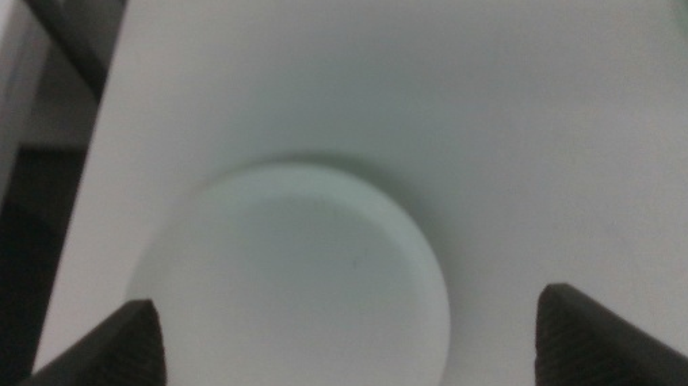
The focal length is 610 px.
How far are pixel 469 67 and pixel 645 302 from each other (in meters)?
0.188

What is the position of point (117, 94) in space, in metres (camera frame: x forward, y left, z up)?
(0.431, 0.160, 0.070)

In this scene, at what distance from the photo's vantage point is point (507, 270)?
14.56 inches

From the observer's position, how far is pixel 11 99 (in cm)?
45.5

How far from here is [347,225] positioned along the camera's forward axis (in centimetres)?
38.0

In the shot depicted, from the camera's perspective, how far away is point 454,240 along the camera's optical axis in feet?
1.243

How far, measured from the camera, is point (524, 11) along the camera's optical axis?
44.8 centimetres

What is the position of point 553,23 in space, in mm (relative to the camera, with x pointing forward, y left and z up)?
(442, -150, 122)

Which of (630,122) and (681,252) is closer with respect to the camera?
(681,252)

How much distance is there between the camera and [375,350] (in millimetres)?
354

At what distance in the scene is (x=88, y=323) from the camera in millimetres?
369

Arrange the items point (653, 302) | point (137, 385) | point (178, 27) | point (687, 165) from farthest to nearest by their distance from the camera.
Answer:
point (178, 27)
point (687, 165)
point (653, 302)
point (137, 385)

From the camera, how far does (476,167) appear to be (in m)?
0.398

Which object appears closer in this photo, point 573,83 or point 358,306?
point 358,306

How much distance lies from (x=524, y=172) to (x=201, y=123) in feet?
0.715

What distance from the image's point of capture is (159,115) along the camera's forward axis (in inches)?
16.64

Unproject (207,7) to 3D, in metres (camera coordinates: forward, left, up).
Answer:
(0.460, 0.103, 0.140)

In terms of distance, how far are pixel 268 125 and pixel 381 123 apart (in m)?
0.077

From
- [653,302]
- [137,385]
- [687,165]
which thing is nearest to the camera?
[137,385]

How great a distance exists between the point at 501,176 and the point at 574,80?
0.091m

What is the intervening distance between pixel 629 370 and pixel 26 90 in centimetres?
49.0

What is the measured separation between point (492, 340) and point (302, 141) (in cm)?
17.3
